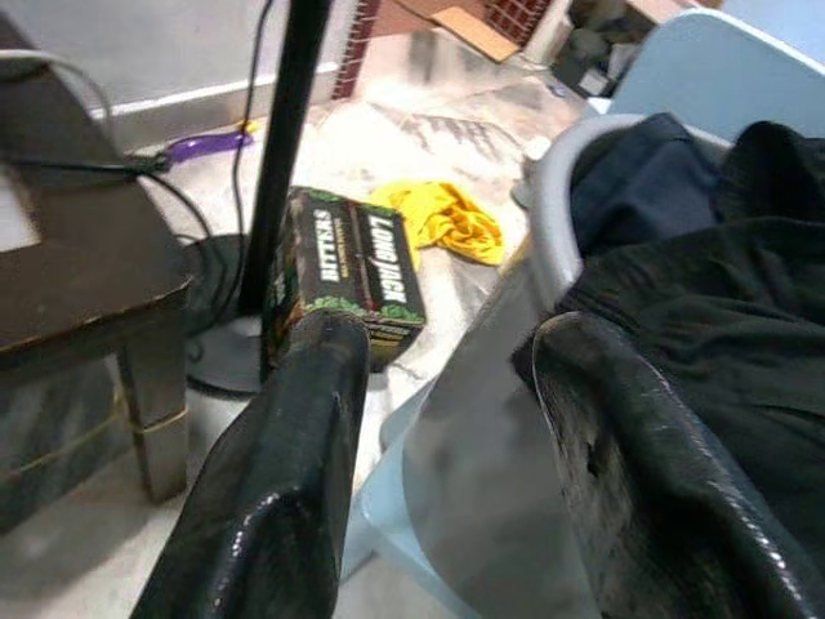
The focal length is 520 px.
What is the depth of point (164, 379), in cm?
43.4
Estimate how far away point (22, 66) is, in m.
0.412
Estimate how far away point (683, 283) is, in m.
0.263
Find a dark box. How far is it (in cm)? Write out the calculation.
Location: (342, 254)
Opposite edges: (270, 280), (417, 280)
Span in the image = 417 - 270 = 147 px
Physical span: about 23.7 cm
Depth = focal length * physical span / span in the image = 520 * 23.7 / 147 = 83.8 cm
